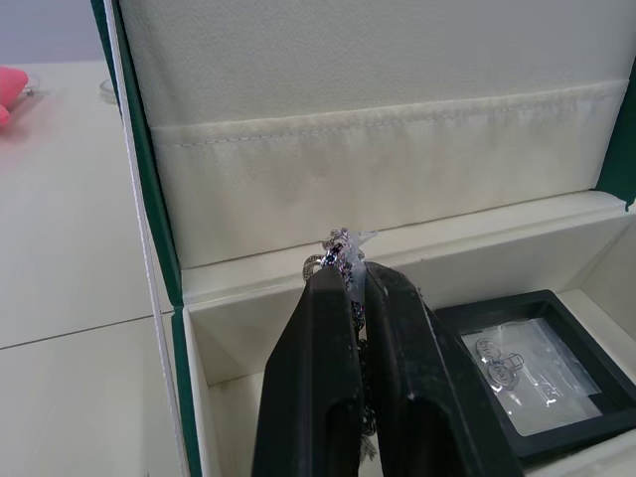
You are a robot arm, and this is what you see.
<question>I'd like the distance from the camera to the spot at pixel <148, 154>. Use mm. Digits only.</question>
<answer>124</answer>
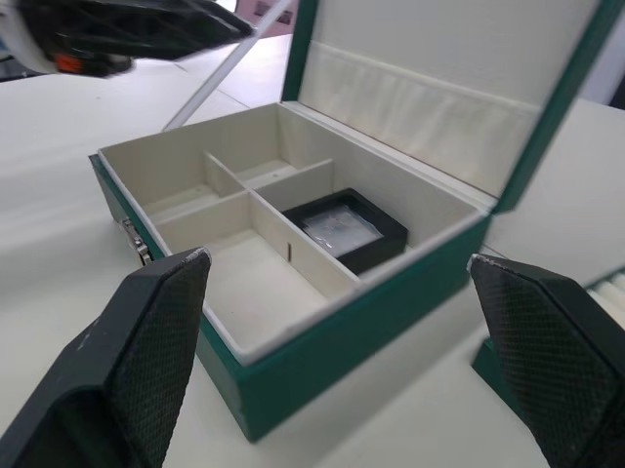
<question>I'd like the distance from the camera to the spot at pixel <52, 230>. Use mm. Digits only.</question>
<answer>298</answer>
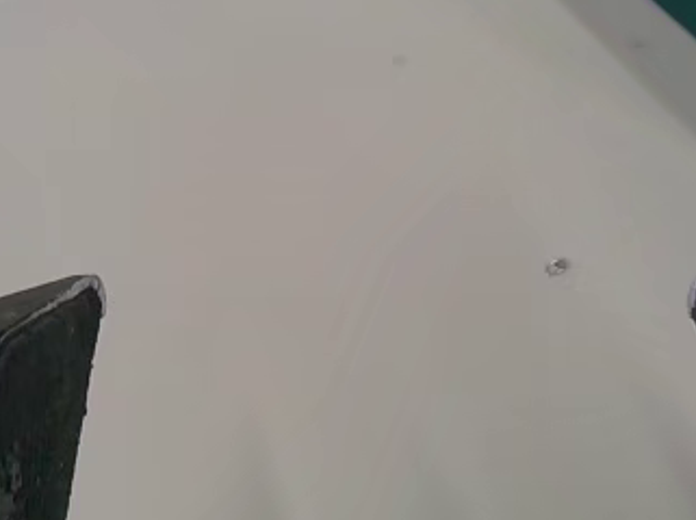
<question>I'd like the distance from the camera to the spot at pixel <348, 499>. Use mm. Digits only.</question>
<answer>157</answer>
